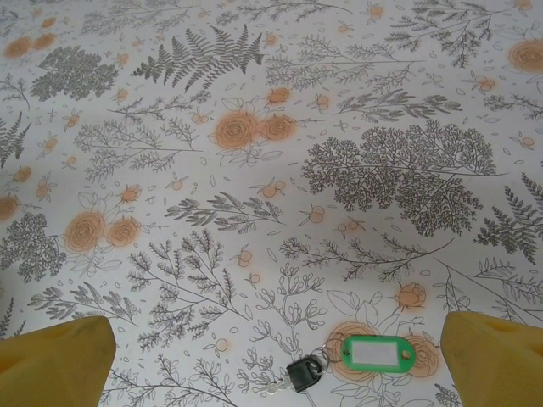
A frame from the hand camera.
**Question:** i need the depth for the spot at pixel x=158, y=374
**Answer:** Approx. 24.8 cm.

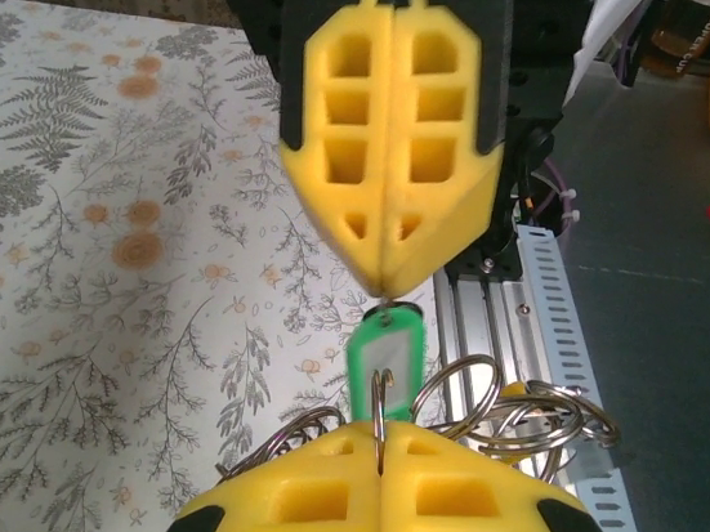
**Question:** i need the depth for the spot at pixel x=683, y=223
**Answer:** Approx. 53.2 cm.

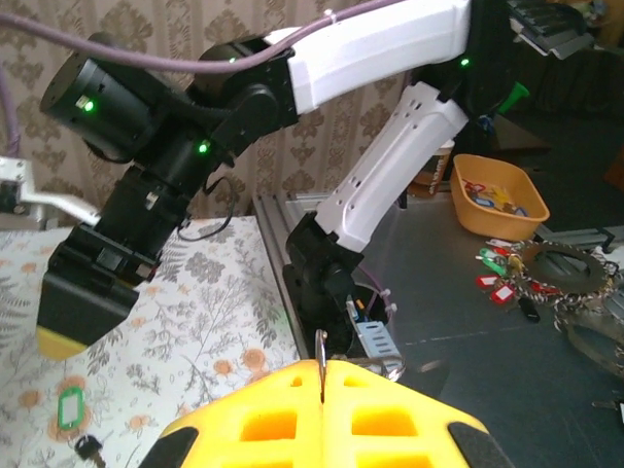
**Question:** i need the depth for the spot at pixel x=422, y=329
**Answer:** Approx. 57.0 cm.

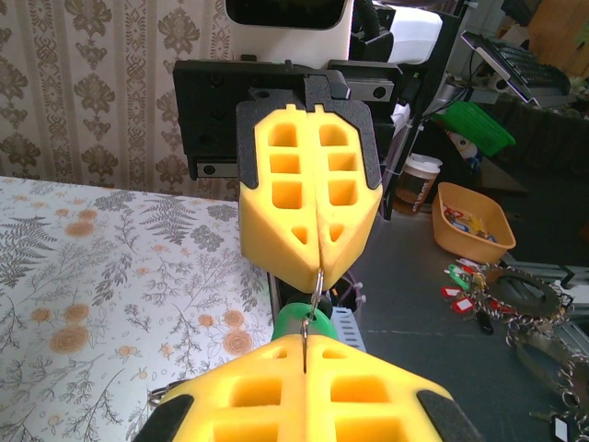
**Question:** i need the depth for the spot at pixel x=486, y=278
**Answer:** Approx. 70.0 cm.

